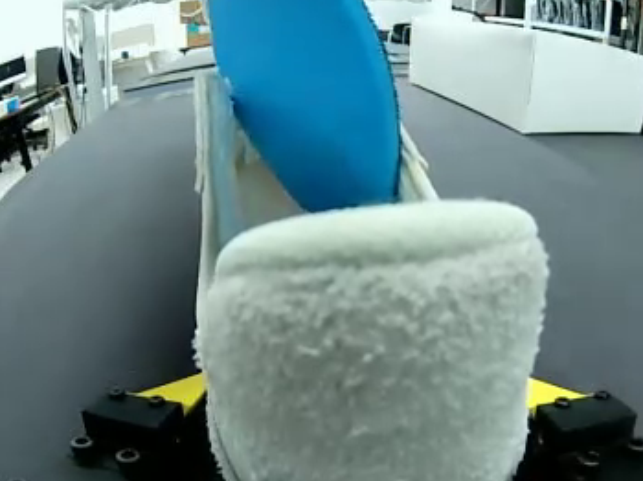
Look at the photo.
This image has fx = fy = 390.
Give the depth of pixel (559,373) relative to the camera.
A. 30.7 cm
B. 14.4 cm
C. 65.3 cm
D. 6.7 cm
B. 14.4 cm
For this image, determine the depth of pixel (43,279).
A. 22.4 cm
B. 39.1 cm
A. 22.4 cm
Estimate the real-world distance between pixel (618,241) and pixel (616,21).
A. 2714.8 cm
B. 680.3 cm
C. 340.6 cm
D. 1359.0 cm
C. 340.6 cm
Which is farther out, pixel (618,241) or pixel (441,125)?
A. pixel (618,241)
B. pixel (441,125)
B. pixel (441,125)
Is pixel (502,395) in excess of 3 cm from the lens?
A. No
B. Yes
B. Yes
